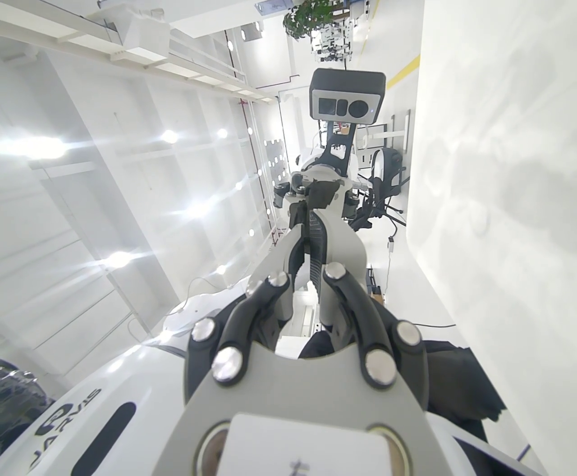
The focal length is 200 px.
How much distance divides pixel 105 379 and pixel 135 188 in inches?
186.07

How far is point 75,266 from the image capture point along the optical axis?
348.0 cm

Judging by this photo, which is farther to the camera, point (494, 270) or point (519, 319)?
point (494, 270)

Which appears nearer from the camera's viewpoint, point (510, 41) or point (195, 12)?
point (510, 41)

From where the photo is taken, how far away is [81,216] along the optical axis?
342.2cm

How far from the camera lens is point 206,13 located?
4064mm

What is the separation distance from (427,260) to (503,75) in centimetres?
30.8

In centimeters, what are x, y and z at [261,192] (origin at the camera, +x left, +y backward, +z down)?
(152.3, -693.5, -104.6)

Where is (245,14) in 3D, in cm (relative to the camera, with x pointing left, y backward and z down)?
(128.3, -426.3, -442.5)

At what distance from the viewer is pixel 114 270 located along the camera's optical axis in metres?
3.904

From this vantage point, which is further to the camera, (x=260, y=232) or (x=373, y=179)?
(x=260, y=232)

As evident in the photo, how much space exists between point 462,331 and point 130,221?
5019mm

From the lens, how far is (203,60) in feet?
16.266

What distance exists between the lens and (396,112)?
9.310 feet

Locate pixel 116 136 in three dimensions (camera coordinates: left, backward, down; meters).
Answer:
(3.516, -3.729, -1.602)

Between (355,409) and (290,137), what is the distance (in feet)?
23.165

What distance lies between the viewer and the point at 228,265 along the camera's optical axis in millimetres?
5545

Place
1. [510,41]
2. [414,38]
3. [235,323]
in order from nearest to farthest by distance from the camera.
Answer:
[235,323] → [510,41] → [414,38]

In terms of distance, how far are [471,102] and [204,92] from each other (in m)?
6.575

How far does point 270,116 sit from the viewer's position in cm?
653.8

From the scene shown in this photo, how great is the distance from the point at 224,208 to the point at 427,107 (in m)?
5.741

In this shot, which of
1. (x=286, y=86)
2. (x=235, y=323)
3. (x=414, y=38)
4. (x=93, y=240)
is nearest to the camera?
(x=235, y=323)

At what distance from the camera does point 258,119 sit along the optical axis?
664.6 centimetres
